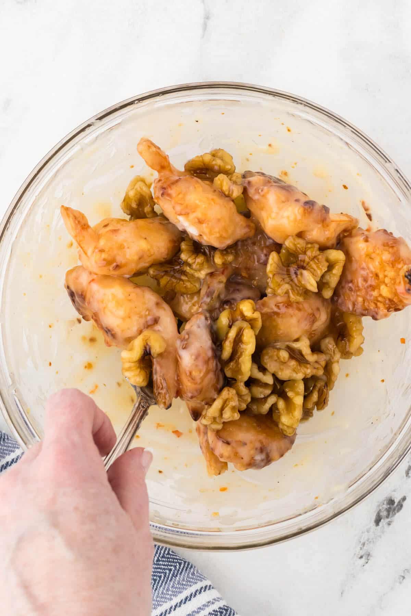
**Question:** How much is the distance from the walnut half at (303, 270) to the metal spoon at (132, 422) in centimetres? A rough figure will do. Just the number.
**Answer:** 11

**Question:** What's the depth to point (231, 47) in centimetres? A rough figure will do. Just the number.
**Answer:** 46

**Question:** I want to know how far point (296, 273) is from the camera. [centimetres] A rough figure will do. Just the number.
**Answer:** 37

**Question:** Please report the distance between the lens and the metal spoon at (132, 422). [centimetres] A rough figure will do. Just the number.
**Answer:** 40

